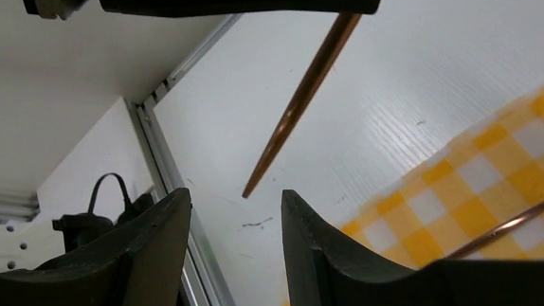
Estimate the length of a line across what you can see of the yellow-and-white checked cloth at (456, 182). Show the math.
True size ~ 7.5 cm
Edge pixels: (438, 152), (486, 231)
Size in the image = sqrt((486 - 438)**2 + (231 - 152)**2) = 92 px
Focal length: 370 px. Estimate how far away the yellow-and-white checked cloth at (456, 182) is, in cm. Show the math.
Depth = focal length * true size / size in the image = 370 * 7.5 / 92 = 30.2 cm
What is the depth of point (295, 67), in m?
0.454
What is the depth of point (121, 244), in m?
0.088
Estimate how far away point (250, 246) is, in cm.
42.1
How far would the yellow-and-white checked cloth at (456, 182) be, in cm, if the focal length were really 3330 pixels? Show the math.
Depth = focal length * true size / size in the image = 3330 * 7.5 / 92 = 271.5 cm
